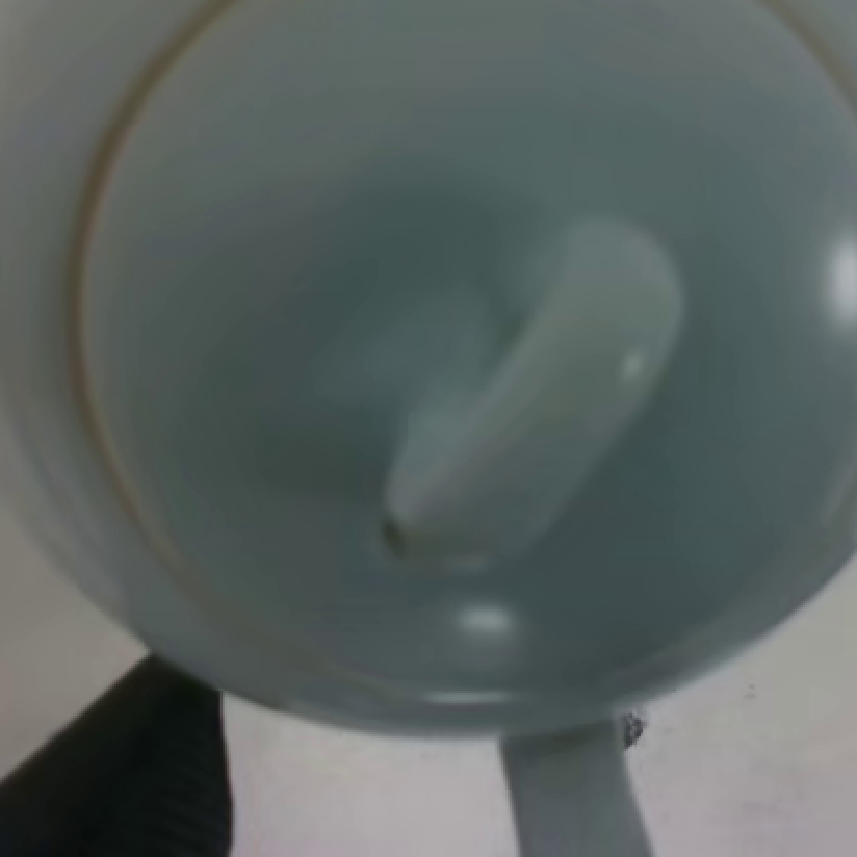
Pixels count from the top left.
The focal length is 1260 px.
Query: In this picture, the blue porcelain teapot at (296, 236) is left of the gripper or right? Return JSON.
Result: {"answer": "left"}
